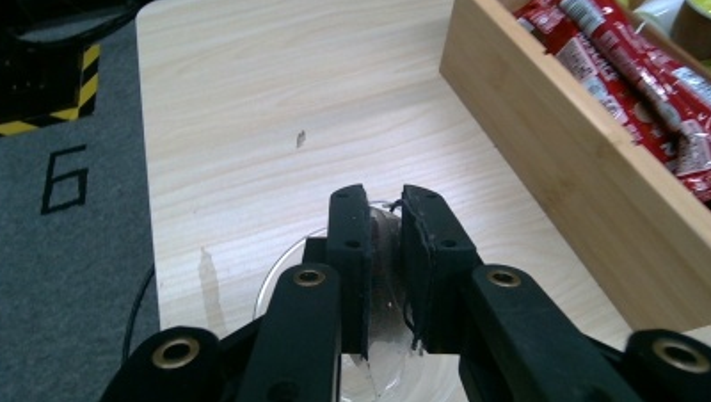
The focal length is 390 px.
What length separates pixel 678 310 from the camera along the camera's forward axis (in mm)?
180

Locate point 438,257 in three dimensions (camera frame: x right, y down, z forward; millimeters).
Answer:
(17, 11, 78)

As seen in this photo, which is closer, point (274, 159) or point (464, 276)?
point (464, 276)

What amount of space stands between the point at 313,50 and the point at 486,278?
30.6 centimetres

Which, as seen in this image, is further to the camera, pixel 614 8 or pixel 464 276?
pixel 614 8

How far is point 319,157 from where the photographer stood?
0.275 metres

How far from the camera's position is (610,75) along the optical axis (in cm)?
21.5

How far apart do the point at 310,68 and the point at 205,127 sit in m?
0.099

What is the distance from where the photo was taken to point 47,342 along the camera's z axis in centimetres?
81.1

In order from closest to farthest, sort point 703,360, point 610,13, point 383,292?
point 703,360
point 383,292
point 610,13

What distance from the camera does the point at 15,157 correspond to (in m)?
1.071

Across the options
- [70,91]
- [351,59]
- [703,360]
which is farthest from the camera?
[70,91]

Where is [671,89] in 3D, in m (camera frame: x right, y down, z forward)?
(0.158, -0.056, 0.193)

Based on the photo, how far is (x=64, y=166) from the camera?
1.048m

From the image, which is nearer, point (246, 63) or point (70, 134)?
point (246, 63)

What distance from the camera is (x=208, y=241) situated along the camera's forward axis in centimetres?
24.3

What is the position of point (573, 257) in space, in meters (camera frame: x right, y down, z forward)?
(0.131, 0.034, 0.233)

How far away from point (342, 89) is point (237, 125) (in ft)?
0.286

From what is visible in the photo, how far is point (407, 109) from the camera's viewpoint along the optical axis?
0.297 meters

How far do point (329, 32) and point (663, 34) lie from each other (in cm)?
24.3

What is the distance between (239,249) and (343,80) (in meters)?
0.161

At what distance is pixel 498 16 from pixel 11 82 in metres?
1.551

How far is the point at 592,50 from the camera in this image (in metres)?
0.223
